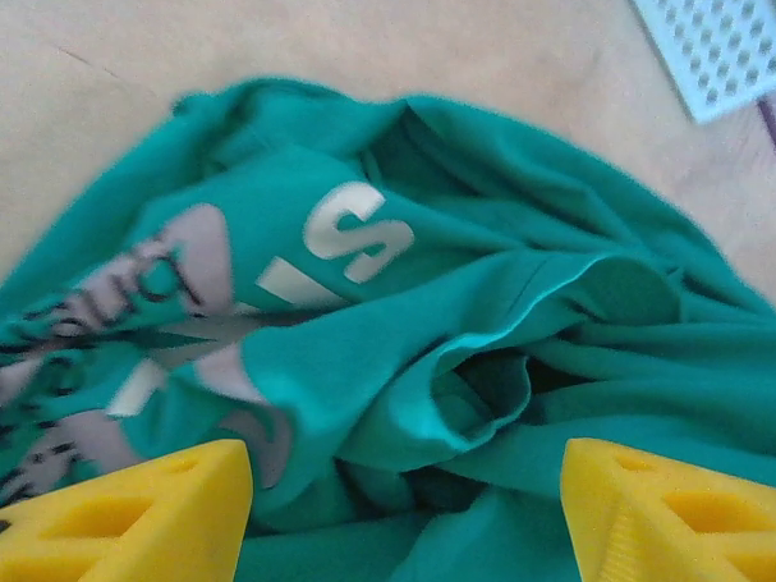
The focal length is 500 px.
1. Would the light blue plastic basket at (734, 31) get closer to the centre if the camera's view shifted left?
No.
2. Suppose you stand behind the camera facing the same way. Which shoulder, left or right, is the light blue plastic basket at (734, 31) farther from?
Left.
